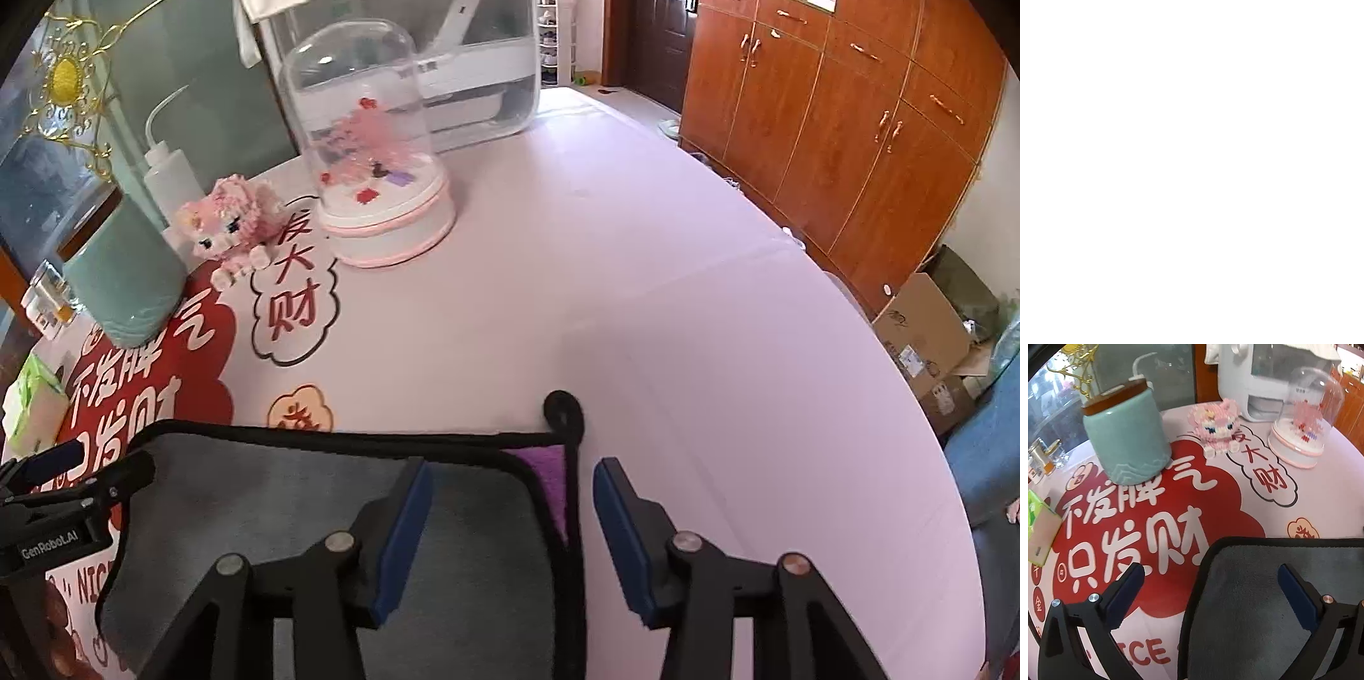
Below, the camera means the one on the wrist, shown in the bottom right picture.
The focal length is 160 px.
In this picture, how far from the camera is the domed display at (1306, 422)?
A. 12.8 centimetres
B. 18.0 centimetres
B
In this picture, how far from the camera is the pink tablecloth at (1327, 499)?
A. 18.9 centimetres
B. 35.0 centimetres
A
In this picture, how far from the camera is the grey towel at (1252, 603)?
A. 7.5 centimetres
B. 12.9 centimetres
B
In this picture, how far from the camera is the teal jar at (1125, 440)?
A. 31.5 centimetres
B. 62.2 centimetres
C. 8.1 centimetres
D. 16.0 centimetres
D
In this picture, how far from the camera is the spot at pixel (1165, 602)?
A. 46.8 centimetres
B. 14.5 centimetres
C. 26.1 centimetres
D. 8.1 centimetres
B
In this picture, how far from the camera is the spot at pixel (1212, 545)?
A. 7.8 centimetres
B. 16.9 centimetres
B
